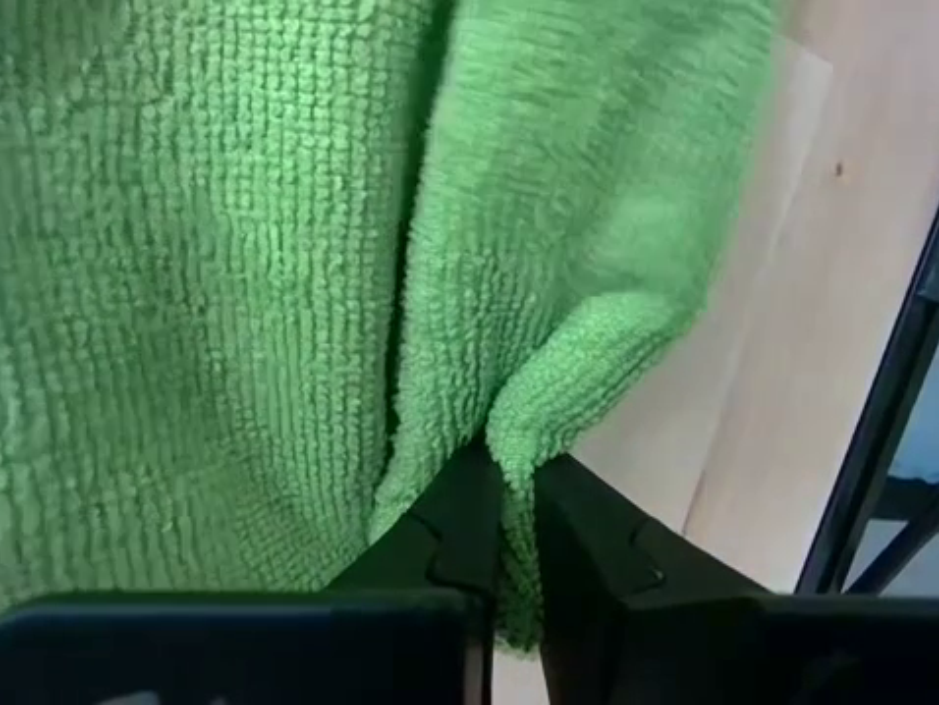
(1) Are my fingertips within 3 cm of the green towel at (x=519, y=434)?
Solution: yes
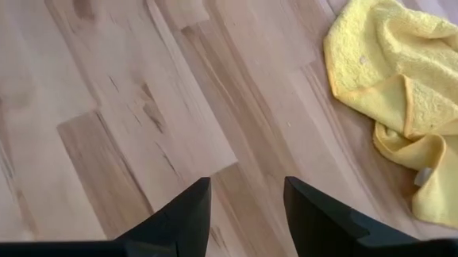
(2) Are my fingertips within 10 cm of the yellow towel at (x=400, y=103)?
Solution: no
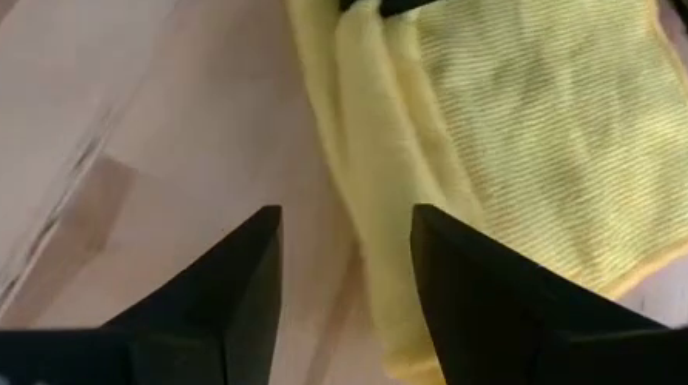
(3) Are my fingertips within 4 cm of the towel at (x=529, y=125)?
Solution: no
